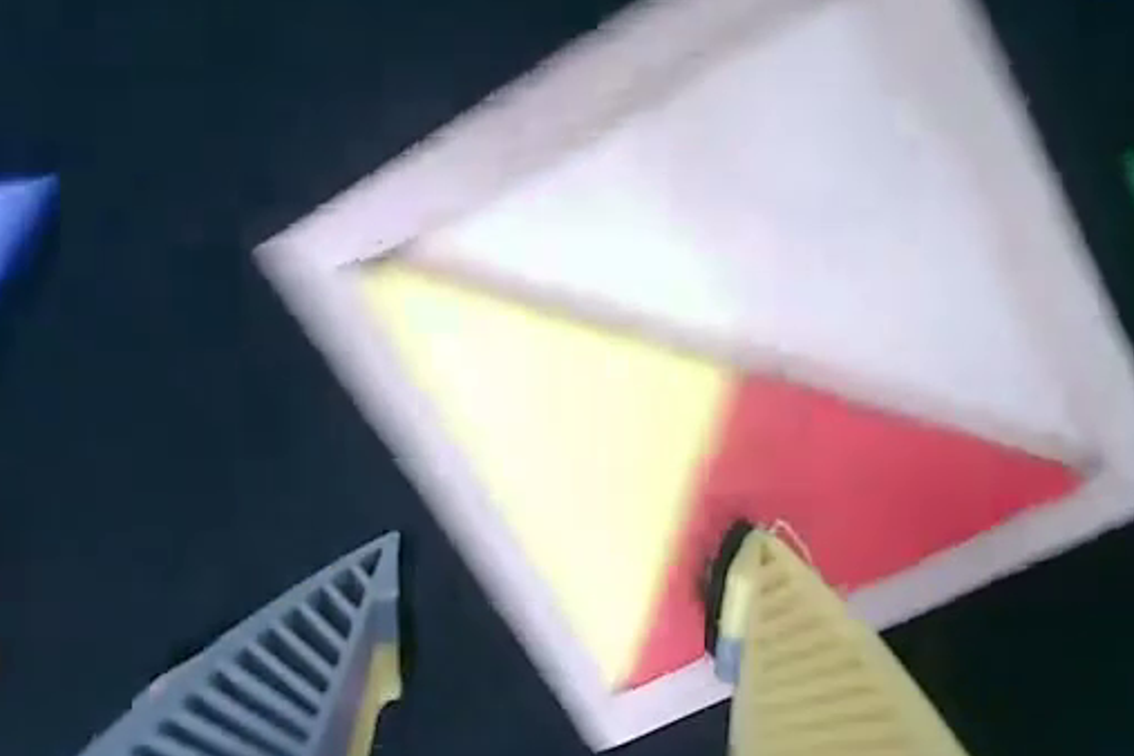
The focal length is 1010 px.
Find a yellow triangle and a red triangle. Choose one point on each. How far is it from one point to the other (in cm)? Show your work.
Yellow triangle: pixel (582, 423), depth: about 19.9 cm
Red triangle: pixel (880, 488), depth: about 19.8 cm
Offset in the image plane: about 5.9 cm
Depth offset = 19.9 - 19.8 = 0.1 cm
Straight-line distance = sqrt(offset in the image plane^2 + depth offset^2) = sqrt(5.9^2 + 0.1^2) = 5.9 cm
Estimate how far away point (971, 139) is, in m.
0.183
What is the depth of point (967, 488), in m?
0.198
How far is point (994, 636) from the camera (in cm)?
20.6
